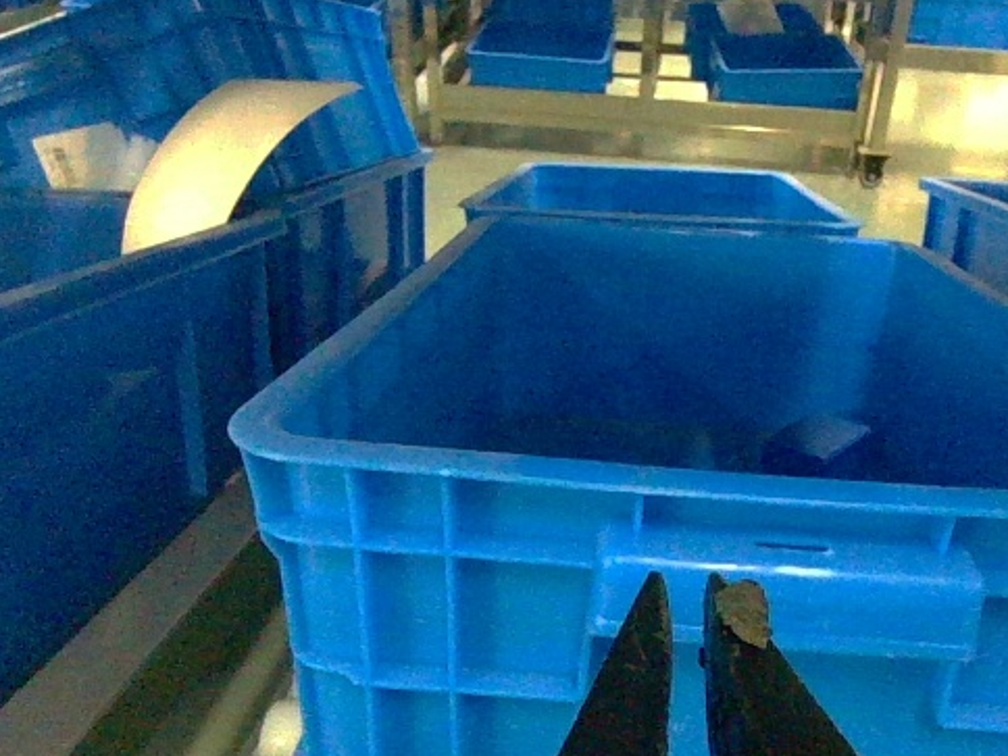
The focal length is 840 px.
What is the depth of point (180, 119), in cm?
57.8
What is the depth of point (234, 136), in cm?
55.1
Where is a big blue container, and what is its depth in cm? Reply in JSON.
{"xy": [696, 198], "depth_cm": 101.4}
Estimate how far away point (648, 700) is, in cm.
7.6
